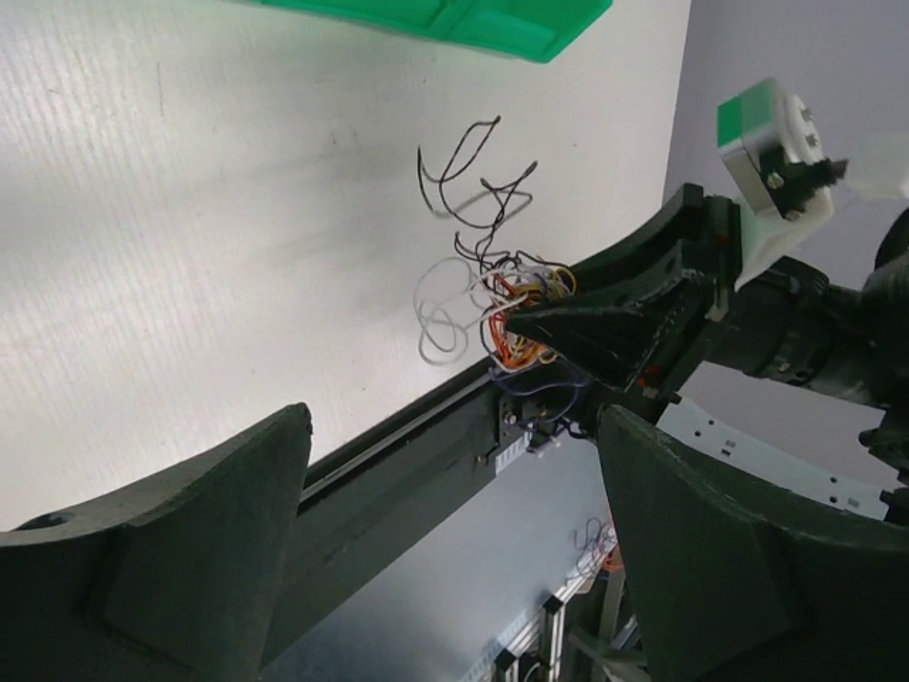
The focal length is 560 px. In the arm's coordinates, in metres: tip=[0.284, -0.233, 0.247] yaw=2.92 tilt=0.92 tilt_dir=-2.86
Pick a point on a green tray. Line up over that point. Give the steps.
Green tray: pixel (531, 29)
Where the gripper would land: (117, 243)
Offset right in the image ≈ 0.277 m
Offset up in the image ≈ 0.101 m
Image right, in the arm's axes = (cos(yaw), sin(yaw)) = (cos(2.92), sin(2.92)) = (-0.976, 0.220)
Image up, in the arm's axes = (-sin(yaw), cos(yaw)) = (-0.220, -0.976)
Move = offset right × image right + offset up × image up = 0.277 × (-0.976, 0.220) + 0.101 × (-0.220, -0.976) = (-0.293, -0.038) m
New position = tip + move = (0.284, -0.233) + (-0.293, -0.038) = (-0.009, -0.271) m
Distance to move = √((-0.293)² + (-0.038)²) = 0.295 m
Already lined up (within 0.02 m)? 0.295 ≥ 0.02, so no
